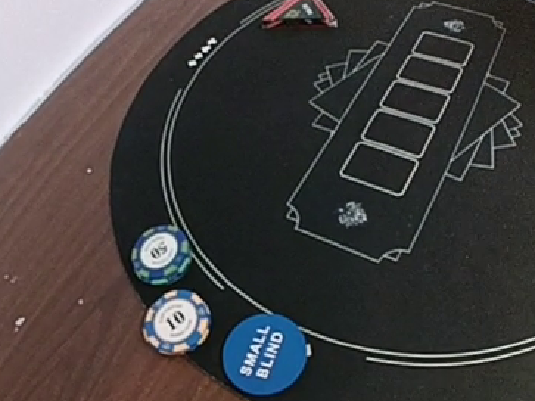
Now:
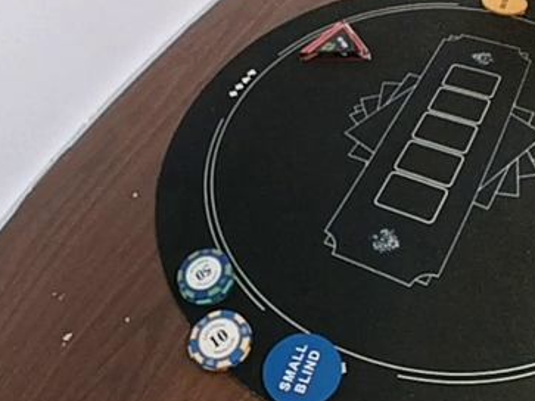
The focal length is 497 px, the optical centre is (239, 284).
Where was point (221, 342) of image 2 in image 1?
[178, 325]
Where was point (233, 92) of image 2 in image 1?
[192, 61]
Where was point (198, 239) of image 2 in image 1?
[153, 215]
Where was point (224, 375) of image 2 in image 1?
[182, 359]
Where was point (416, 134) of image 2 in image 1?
[384, 103]
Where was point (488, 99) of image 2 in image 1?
[460, 67]
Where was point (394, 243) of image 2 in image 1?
[361, 217]
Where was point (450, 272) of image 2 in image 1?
[421, 247]
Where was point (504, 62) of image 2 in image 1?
[477, 30]
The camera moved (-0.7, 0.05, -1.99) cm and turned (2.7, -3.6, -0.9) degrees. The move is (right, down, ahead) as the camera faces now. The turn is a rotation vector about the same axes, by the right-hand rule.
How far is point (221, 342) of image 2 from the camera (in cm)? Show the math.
Same point in image 1: (178, 325)
Lens distortion: small
Corrected for the turn = (178, 325) rotated by (-2.7, 3.6, 0.9) degrees = (208, 348)
Shift in x = 208 − 221 = -13 px
Pixels from centre = 208 − 239 = -31 px
Depth = (focal length × move right − pixels from centre × move ahead) / shift = (497 × (-0.7) − (-31) × (-1.99)) / (-13) = (-347.9 − 61.69) / (-13) = -409.59 / (-13) = 31.5 cm
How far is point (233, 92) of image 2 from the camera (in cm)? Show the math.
Same point in image 1: (192, 61)
Lens distortion: too large to triangulate
Depth by eye ≈ 45.2 cm
